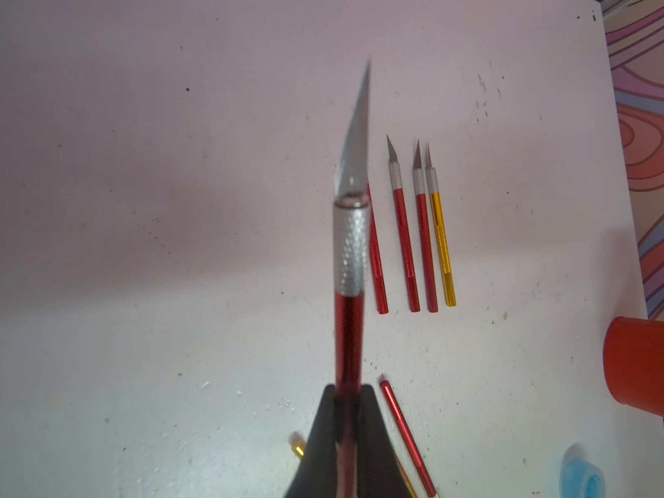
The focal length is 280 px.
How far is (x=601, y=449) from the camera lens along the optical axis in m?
0.32

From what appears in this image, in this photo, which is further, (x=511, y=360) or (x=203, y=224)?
(x=511, y=360)

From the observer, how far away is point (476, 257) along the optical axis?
261 millimetres

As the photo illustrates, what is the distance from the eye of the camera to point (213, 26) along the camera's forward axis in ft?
0.60

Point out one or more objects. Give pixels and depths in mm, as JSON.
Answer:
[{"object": "carving knife", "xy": [347, 302], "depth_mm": 71}]

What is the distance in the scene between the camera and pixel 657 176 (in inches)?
15.94

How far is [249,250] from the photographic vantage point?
0.18 meters

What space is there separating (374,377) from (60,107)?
0.24 m

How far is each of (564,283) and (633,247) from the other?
0.19 m

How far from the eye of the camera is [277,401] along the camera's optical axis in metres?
0.18

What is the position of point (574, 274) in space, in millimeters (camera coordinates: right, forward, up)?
(294, 324, -29)

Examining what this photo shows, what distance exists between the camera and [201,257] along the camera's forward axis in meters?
0.17

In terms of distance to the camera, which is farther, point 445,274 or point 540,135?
point 540,135

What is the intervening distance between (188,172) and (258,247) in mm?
59

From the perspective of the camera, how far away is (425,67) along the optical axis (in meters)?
0.25

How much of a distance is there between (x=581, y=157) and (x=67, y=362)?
52.8 cm

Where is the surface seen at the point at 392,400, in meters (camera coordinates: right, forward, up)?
(0.046, 0.211, -0.108)

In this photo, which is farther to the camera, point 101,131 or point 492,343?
point 492,343
